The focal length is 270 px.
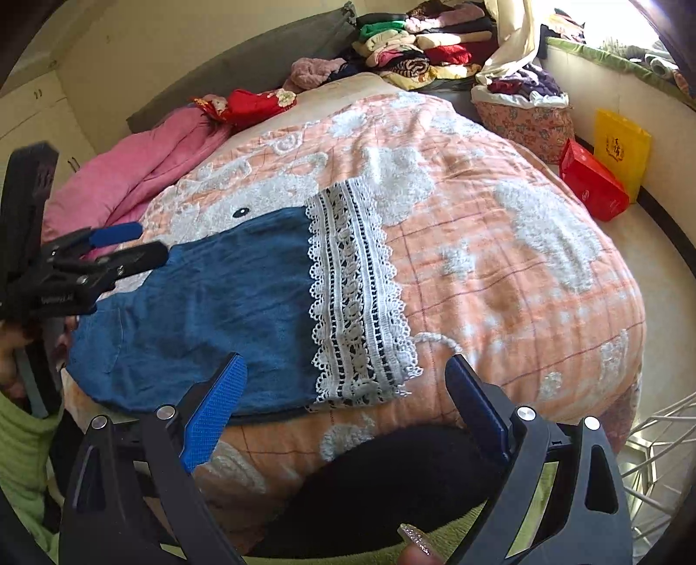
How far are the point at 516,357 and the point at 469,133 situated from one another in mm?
336

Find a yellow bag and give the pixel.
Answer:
[622,148]

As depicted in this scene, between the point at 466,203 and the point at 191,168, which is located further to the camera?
the point at 191,168

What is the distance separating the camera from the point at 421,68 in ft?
3.554

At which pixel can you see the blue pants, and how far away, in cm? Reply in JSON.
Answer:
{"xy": [205, 313], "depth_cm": 23.7}

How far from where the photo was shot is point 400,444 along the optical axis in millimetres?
140

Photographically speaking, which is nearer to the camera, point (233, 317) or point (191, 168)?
point (233, 317)

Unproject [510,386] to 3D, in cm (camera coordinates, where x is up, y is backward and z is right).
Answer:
(-6.4, -13.9, 10.6)

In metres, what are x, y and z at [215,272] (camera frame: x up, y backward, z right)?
(0.015, -0.268, -0.142)

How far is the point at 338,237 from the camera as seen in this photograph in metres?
0.232

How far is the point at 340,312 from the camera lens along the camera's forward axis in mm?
192

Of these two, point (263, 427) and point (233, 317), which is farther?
point (233, 317)

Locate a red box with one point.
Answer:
[591,183]

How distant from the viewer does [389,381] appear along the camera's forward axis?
15.4cm

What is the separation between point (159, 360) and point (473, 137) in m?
0.493

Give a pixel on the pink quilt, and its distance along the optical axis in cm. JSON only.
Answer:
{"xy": [131, 174], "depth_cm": 57.0}

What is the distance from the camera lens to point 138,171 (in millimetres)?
601

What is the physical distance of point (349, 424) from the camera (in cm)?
16.3

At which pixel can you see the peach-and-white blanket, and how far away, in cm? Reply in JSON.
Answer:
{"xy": [500, 270], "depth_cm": 18.1}

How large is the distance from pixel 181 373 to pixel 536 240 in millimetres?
339

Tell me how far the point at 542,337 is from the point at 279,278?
216 millimetres

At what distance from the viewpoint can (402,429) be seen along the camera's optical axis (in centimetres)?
15.2

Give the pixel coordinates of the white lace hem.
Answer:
[357, 296]
